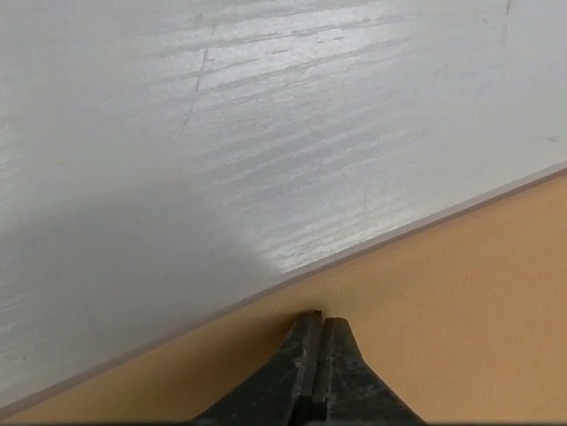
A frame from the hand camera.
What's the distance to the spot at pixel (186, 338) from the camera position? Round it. 0.14 m
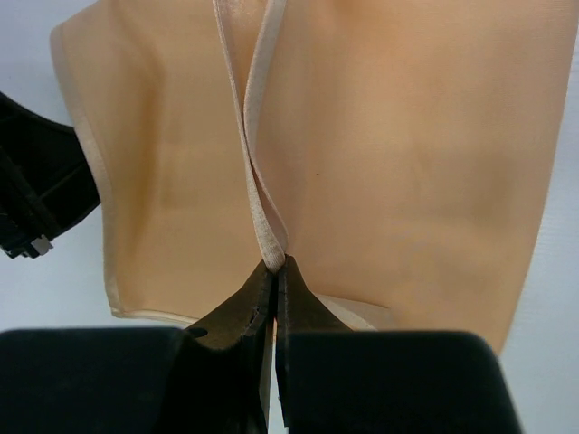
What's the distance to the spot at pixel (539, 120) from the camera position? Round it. 0.19 m
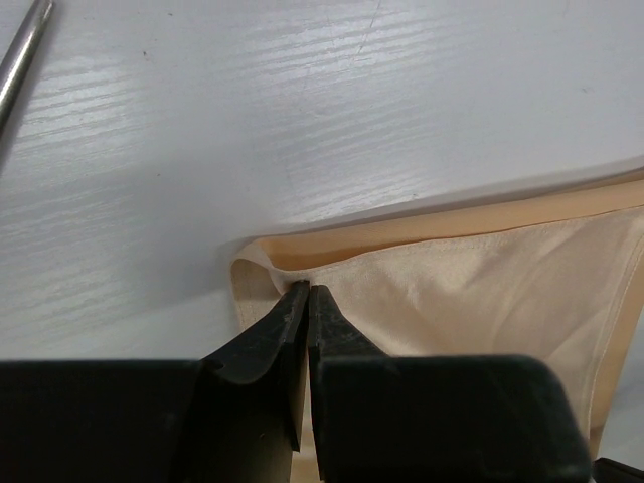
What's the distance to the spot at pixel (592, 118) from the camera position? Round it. 0.19 m
